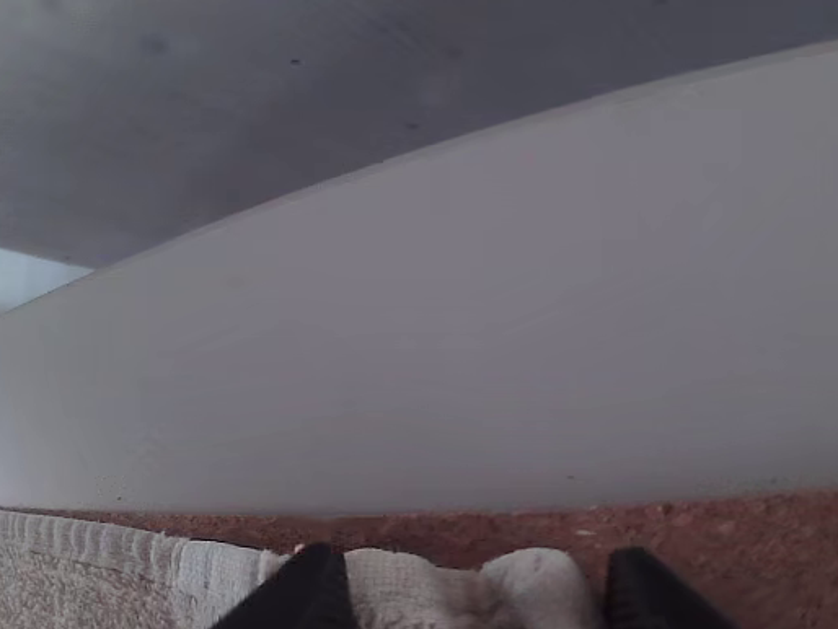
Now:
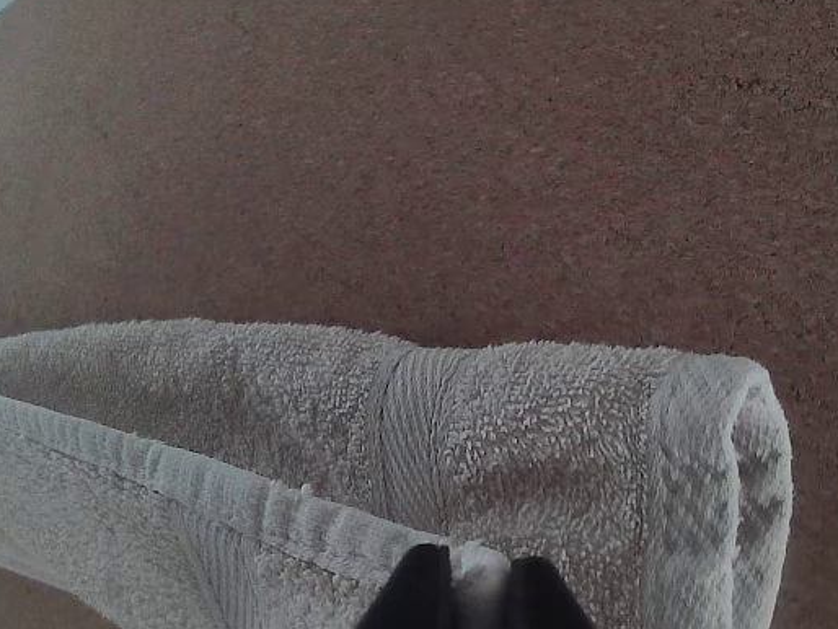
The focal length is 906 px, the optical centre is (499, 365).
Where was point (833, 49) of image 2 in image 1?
out of view
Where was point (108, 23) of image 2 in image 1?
out of view
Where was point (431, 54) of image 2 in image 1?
out of view
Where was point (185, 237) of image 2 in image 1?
out of view
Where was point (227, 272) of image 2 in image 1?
out of view
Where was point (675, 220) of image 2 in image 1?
out of view
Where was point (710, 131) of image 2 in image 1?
out of view
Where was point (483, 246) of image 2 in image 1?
out of view
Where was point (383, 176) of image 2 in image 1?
out of view
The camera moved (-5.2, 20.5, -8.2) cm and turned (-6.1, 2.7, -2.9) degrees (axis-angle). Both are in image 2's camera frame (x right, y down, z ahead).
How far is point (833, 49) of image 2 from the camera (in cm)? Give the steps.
Match in image 1: out of view, so can't triangulate
Estimated depth ≈ 17.7 cm
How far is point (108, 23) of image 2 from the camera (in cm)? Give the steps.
Match in image 1: out of view, so can't triangulate
Estimated depth ≈ 31.6 cm
